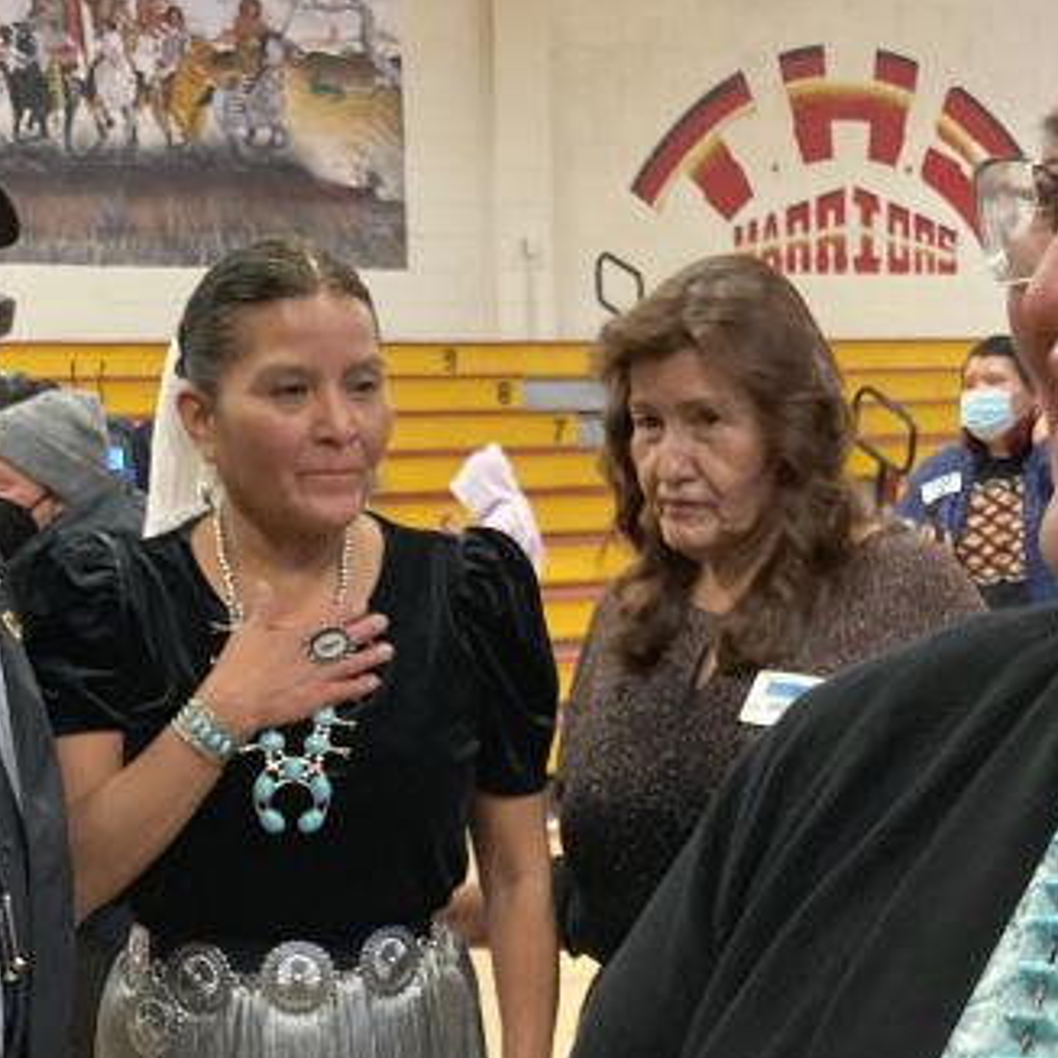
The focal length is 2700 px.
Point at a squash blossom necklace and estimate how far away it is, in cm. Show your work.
Pixel: (325, 719)
Opposite edges: (221, 506), (302, 836)
Size in the image = sqrt((302 - 221)^2 + (836 - 506)^2) = 340 px
True size ≈ 24.3 cm
Distance from the camera = focal length * true size / size in the image = 2700 * 24.3 / 340 = 193.0 cm
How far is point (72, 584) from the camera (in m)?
1.983
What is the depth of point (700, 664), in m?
2.100
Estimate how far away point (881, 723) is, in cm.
120.8
